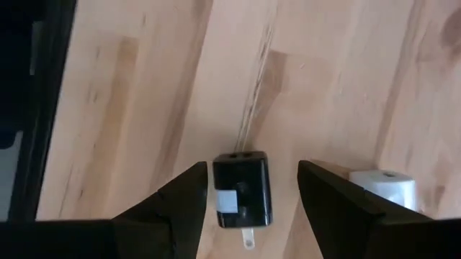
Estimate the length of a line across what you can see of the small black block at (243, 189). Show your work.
True size ≈ 3.0 cm
Endpoints: (217, 192), (269, 187)
Size in pixels = √((269 − 217)² + (192 − 187)²) = 52 px
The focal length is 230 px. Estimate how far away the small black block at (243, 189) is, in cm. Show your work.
Depth = focal length × true size / size in pixels = 230 × 3.0 / 52 = 13.3 cm
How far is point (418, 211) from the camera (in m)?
0.153
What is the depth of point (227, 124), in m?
0.161
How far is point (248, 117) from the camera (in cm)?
16.0
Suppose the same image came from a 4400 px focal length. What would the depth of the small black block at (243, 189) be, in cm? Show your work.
Depth = focal length × true size / size in pixels = 4400 × 3.0 / 52 = 253.8 cm
